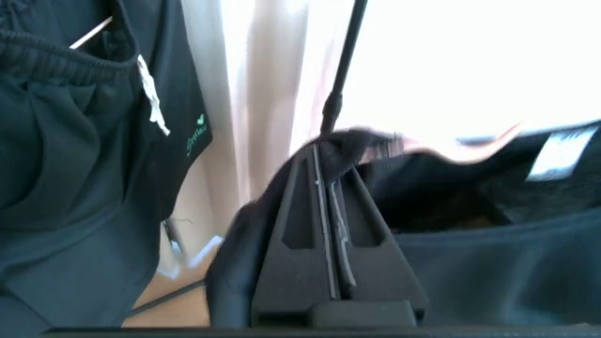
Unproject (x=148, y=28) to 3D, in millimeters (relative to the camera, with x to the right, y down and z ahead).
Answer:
(-204, -195, 415)

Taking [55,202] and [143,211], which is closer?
[55,202]

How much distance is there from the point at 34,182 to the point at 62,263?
0.148m

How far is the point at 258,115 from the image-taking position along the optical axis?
33.81 inches

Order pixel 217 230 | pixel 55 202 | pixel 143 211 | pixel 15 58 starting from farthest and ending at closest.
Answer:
pixel 217 230 > pixel 143 211 > pixel 55 202 > pixel 15 58

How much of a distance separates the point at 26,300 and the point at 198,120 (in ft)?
1.398

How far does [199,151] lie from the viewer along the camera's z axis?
728 millimetres

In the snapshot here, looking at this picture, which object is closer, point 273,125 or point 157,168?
point 157,168

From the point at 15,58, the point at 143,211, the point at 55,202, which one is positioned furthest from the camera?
the point at 143,211

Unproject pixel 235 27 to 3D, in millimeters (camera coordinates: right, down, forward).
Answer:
(-124, -285, 606)

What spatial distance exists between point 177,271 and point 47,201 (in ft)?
3.369

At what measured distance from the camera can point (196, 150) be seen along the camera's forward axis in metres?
0.715

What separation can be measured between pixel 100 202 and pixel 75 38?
0.200m

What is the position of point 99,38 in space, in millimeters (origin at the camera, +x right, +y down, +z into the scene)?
(-234, -156, 356)

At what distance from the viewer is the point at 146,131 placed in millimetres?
444

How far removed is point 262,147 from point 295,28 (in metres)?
0.402

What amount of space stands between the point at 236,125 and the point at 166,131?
1.051 feet

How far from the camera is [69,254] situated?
36.9 centimetres

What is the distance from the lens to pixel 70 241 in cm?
36.2

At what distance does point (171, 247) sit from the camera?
110.6cm

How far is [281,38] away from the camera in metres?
0.680

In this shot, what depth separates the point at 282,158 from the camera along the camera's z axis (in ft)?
3.292

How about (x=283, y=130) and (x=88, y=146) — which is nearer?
(x=88, y=146)
